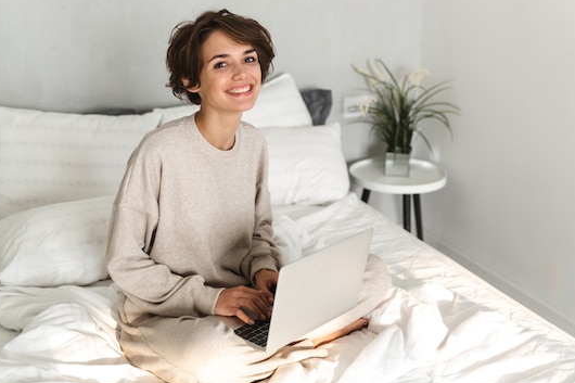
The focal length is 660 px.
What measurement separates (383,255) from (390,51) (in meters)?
1.15

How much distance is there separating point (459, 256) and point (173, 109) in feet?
4.34

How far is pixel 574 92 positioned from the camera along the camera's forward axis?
2.08 metres

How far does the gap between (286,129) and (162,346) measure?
1149 millimetres

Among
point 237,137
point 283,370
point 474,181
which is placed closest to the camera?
point 283,370

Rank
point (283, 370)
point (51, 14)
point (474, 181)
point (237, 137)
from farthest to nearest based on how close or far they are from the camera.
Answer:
point (474, 181) → point (51, 14) → point (237, 137) → point (283, 370)

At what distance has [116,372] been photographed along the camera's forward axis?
51.9 inches

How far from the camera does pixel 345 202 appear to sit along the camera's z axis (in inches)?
88.9

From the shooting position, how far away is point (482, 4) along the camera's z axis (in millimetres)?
2427

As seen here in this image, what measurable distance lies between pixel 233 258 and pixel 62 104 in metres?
1.01

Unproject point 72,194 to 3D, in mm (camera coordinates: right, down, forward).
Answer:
(-649, 10, 1979)

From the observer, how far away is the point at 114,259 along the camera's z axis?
137 cm

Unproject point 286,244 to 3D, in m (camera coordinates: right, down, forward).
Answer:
(0.00, 0.14, 1.77)

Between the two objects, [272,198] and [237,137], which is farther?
[272,198]

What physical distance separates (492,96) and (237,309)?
4.93ft

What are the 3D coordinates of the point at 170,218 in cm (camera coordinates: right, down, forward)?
(-26, 6, 145)

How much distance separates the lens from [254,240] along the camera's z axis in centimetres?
161

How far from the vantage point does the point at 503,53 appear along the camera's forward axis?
7.70 ft

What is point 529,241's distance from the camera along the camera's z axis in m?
2.35

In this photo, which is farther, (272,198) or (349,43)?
(349,43)

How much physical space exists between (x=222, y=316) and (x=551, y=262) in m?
1.36

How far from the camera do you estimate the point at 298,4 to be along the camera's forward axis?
2494 mm
